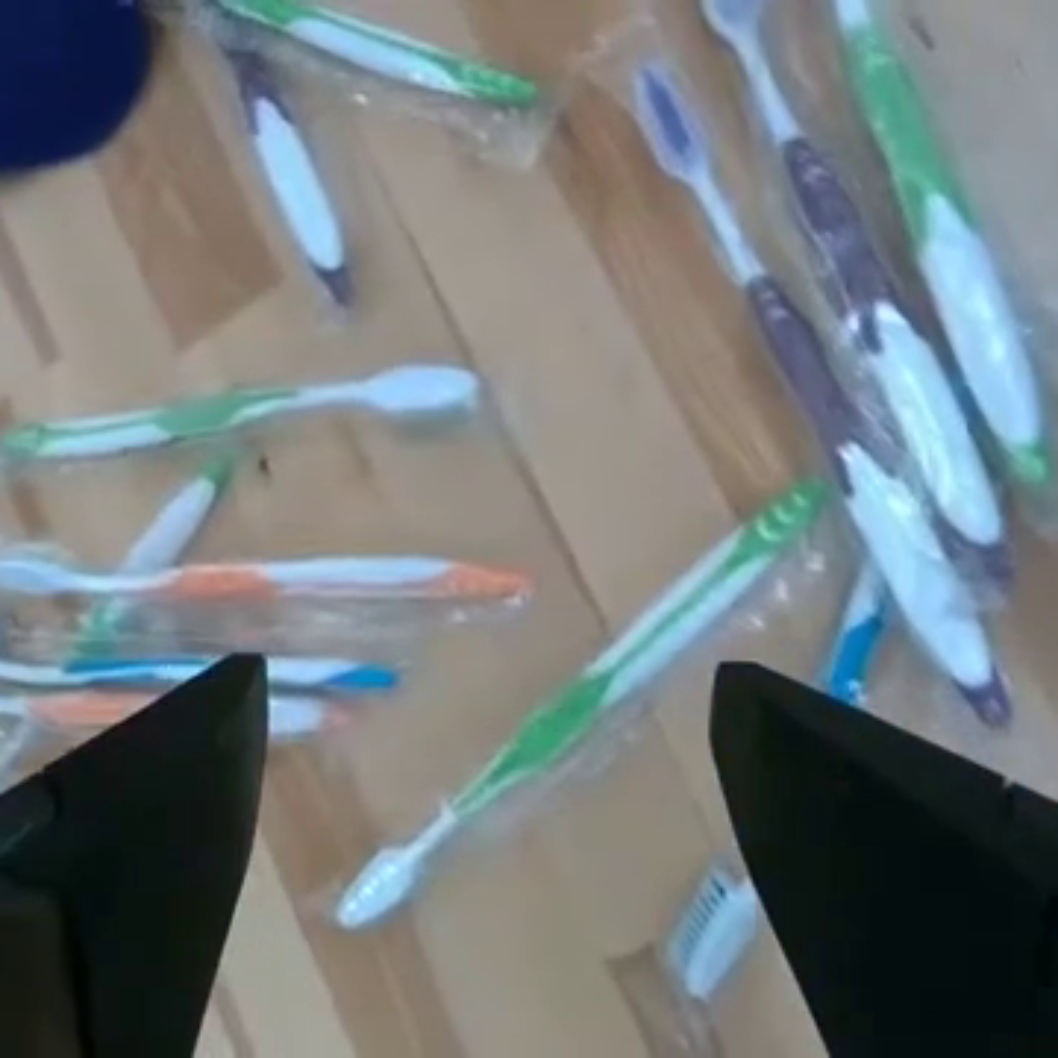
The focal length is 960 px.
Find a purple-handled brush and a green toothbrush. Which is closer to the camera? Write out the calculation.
Purple-handled brush: at (889, 512), depth ≈ 22.1 cm
Green toothbrush: at (407, 60), depth ≈ 28.3 cm
Comparison: 22.1 < 28.3
Answer: purple-handled brush
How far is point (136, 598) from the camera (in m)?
0.31
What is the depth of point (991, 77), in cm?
22.8
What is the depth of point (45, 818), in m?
0.07
